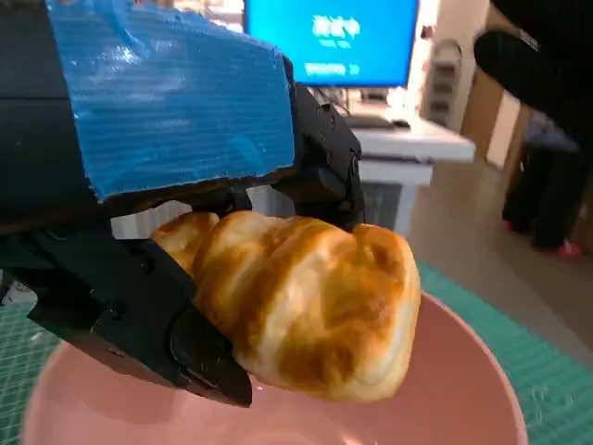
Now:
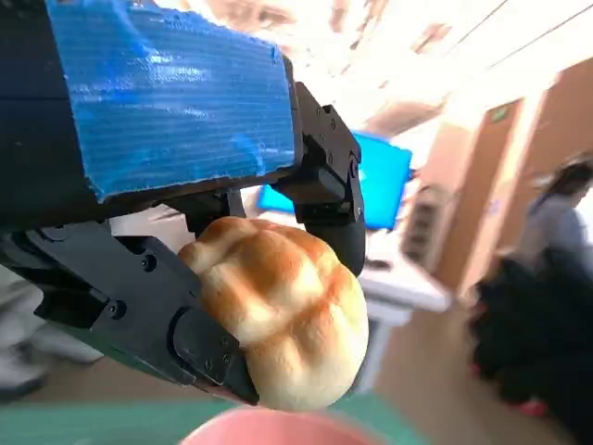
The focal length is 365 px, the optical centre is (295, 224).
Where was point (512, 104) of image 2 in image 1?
out of view
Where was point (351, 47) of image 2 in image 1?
out of view
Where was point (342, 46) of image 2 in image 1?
out of view
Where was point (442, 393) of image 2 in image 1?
[477, 251]
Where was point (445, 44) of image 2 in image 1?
out of view
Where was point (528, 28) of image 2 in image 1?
out of view
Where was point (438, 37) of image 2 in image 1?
out of view
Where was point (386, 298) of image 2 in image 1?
[407, 158]
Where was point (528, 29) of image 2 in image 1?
out of view
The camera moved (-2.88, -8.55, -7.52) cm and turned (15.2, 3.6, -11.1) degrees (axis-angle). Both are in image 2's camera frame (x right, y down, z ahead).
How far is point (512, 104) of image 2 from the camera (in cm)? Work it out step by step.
Match in image 1: out of view, so can't triangulate
Depth by eye ≈ 344.8 cm
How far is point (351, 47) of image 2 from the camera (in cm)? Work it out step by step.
Match in image 1: out of view, so can't triangulate
Depth by eye ≈ 413.7 cm
